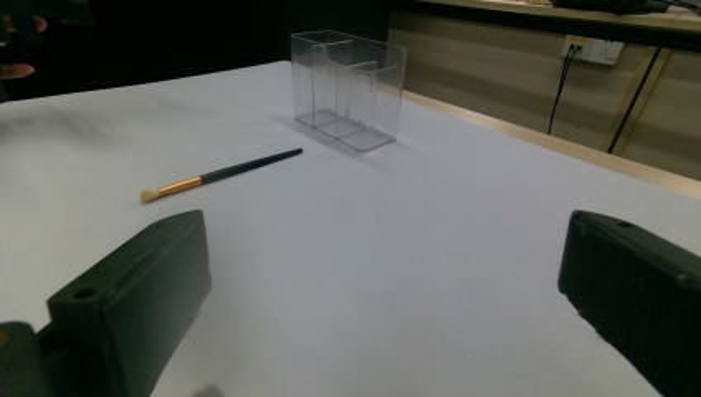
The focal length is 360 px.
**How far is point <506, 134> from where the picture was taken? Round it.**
The depth is 17 inches.

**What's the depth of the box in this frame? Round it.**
Its depth is about 14 inches.

